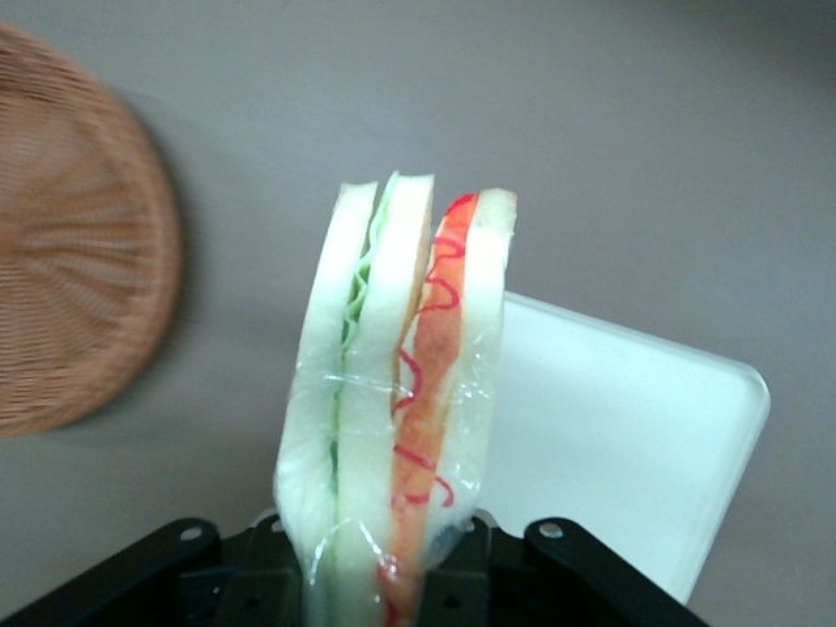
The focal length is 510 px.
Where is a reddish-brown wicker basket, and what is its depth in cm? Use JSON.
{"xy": [72, 250], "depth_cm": 39.5}
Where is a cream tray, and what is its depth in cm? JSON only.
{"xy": [614, 457], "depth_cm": 46.8}
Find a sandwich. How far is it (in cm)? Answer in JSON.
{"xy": [399, 406], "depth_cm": 11.0}
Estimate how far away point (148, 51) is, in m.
0.386
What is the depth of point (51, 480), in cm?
43.5
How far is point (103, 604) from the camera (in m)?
0.091
